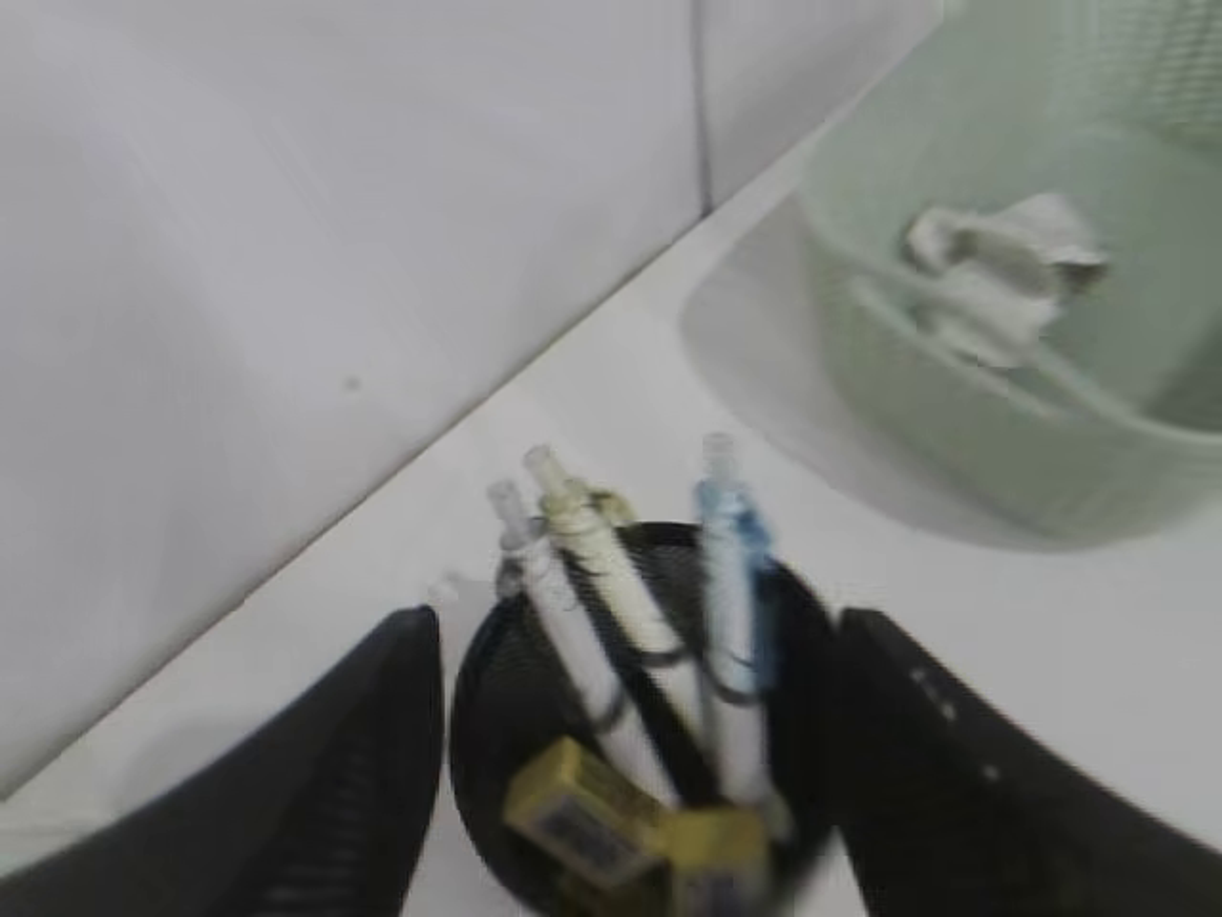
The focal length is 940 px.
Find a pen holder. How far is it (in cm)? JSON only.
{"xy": [516, 698], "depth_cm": 19.7}
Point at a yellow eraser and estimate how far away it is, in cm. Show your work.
Pixel: (569, 803)
Endpoints: (523, 769), (654, 865)
Size in pixels = sqrt((654 - 523)^2 + (865 - 769)^2) = 162 px
Physical size: about 3.2 cm
Depth = focal length * physical size / size in pixels = 940 * 3.2 / 162 = 18.6 cm
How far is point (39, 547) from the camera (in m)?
0.26
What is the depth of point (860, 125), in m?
0.28
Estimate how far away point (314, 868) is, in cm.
7.7
